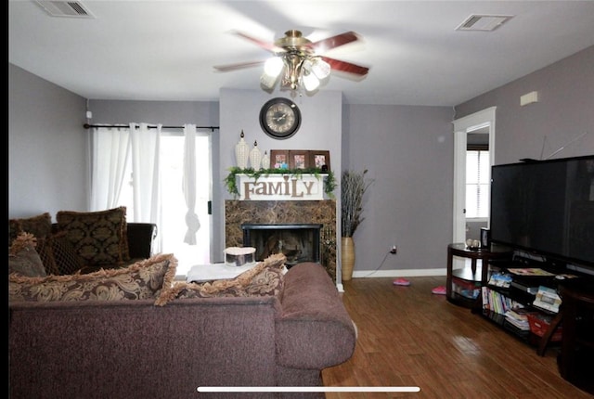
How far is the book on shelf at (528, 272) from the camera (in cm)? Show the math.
Endpoints: (509, 272), (553, 273)
True size ≈ 37.5 cm
Size in pixels = √((553 - 509)² + (273 - 272)²) = 44 px
Focal length ≈ 330 px
Depth = focal length · true size / size in pixels = 330 · 37.5 / 44 = 281.2 cm
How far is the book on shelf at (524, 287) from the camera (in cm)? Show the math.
Endpoints: (511, 284), (537, 290)
True size ≈ 22.4 cm
Size in pixels = √((537 - 511)² + (290 - 284)²) = 27 px
Depth = focal length · true size / size in pixels = 330 · 22.4 / 27 = 273.8 cm
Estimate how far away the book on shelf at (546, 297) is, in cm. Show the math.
Endpoints: (535, 294), (560, 303)
True size ≈ 20.3 cm
Size in pixels = √((560 - 535)² + (303 - 294)²) = 27 px
Depth = focal length · true size / size in pixels = 330 · 20.3 / 27 = 248.1 cm
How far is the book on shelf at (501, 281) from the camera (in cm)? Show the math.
Endpoints: (489, 278), (512, 281)
True size ≈ 20.5 cm
Size in pixels = √((512 - 489)² + (281 - 278)²) = 23 px
Depth = focal length · true size / size in pixels = 330 · 20.5 / 23 = 294.1 cm
